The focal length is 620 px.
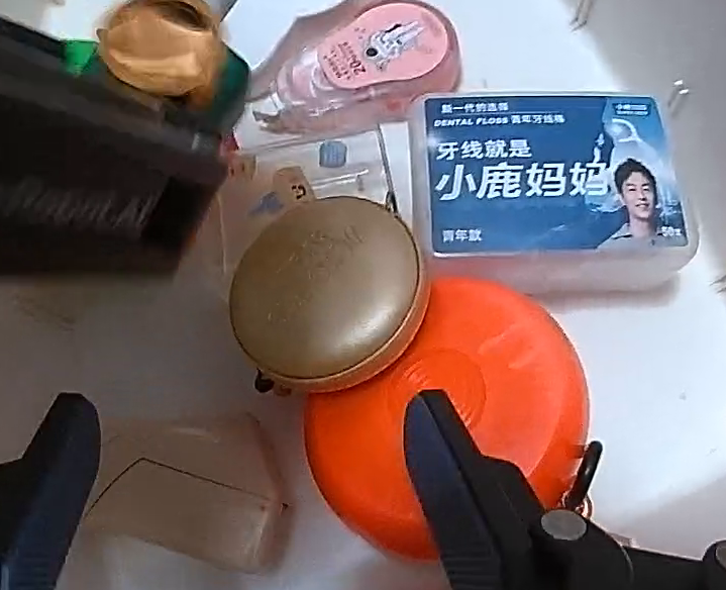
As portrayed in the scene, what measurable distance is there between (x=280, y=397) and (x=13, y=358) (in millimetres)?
83

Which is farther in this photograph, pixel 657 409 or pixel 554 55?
pixel 554 55

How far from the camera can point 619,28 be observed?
204mm

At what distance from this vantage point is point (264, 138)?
0.726ft

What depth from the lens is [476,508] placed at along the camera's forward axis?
89 millimetres

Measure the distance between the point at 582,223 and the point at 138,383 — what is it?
0.148 metres

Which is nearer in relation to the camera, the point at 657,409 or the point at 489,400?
the point at 489,400

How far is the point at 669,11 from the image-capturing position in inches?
6.71

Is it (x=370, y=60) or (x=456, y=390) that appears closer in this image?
(x=456, y=390)

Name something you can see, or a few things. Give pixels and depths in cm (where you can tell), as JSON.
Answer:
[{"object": "orange disc", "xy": [457, 399]}, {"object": "gold round case", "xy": [326, 298], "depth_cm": 14.7}, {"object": "pink tape dispenser", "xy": [377, 56], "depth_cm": 21.1}, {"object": "blue floss box", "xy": [548, 177], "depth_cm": 17.5}, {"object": "gold lid", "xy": [165, 56]}, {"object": "clear plastic case", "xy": [190, 490]}]

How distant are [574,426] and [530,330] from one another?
2.6 centimetres

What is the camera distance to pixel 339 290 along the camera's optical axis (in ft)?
0.482

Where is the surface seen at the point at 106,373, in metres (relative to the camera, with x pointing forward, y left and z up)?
(0.199, 0.086, -0.028)

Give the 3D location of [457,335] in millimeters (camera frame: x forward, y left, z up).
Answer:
(154, -24, -10)

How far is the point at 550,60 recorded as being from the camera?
0.225 metres

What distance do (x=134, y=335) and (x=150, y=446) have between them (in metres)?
0.050

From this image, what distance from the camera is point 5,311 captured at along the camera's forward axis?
0.166m

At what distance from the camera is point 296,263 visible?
0.150 metres
